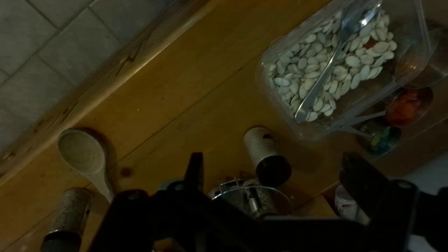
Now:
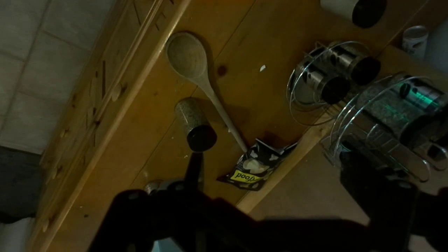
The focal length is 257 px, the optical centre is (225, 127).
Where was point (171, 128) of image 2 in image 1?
[56, 212]
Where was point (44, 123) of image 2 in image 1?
[3, 136]
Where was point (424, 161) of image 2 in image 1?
out of view
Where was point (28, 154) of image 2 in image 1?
out of view
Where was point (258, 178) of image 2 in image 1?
out of view
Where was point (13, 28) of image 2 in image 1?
[12, 45]
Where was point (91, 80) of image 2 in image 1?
[60, 113]
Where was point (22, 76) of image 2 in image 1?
[1, 87]
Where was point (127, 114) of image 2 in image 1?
[6, 186]
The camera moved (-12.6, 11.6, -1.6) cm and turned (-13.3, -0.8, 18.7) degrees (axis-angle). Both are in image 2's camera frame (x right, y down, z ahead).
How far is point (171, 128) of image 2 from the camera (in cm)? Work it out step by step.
Same point in image 1: (56, 212)
Lens distortion: small
With the camera's turn undone = (56, 212) rotated by (13.3, 0.8, -18.7) degrees = (96, 195)
Disparity in x = 96 - 171 = -75 px
Pixels from centre = 96 - 225 = -129 px
Depth = (focal length · move right - pixels from centre · move ahead) / disparity = (257 · (-12.6) - (-129) · (-1.6)) / (-75) = (-3238.2 - 206.4) / (-75) = -3444.6 / (-75) = 45.9 cm
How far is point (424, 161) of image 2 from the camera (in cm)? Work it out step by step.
Same point in image 1: out of view, so can't triangulate
Depth ≈ 38.6 cm
